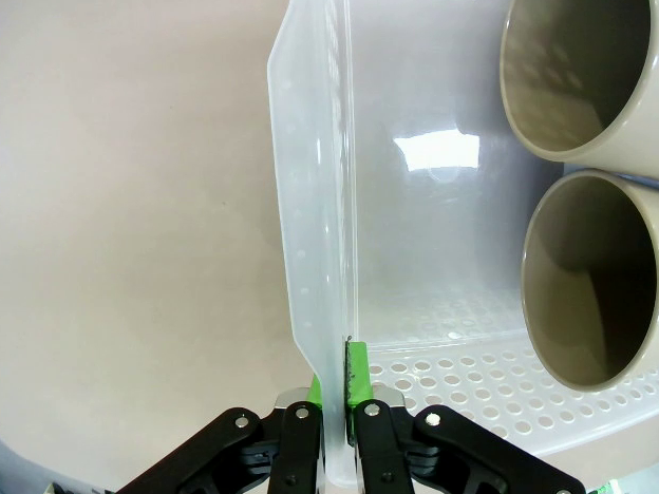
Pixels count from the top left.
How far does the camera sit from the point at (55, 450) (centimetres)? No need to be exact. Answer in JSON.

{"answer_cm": 29}

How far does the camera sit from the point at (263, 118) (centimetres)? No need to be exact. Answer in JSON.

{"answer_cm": 16}

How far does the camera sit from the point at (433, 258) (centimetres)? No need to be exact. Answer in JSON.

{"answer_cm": 19}

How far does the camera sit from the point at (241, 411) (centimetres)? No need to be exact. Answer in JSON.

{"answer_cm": 10}

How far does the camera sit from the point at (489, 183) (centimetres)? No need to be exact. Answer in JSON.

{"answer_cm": 17}

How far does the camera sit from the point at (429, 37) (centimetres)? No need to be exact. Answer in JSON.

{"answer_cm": 15}

